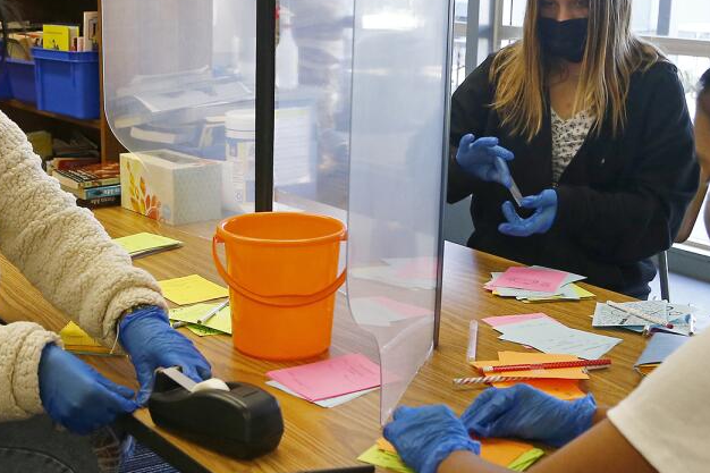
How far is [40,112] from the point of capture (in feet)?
11.8

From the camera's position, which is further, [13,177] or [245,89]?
[245,89]

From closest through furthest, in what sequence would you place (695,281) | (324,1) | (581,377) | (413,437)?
(413,437) < (581,377) < (324,1) < (695,281)

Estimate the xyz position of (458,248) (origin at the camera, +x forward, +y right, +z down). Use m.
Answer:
(2.26, 0.21, 0.03)

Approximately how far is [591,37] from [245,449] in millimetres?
1382

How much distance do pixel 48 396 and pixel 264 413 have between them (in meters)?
0.29

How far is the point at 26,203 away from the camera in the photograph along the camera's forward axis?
1706 mm

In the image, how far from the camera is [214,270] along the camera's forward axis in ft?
6.59

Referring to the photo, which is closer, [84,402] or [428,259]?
[84,402]

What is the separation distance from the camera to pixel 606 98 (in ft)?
7.58

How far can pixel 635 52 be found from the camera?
236cm

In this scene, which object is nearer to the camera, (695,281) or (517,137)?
(517,137)

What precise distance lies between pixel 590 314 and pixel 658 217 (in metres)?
0.59

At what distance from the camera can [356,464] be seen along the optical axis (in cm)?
123

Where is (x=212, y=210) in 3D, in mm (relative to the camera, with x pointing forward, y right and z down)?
(2442, -320, -58)

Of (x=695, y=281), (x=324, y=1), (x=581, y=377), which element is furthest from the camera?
(x=695, y=281)

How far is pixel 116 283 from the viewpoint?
1.58 metres

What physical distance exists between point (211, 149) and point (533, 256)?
80cm

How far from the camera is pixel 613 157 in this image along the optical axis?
233cm

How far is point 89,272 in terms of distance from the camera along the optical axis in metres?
1.62

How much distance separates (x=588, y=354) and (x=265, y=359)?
1.53 ft

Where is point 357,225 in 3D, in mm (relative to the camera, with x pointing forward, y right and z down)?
(1327, 3, -13)

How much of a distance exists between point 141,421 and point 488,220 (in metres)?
1.33
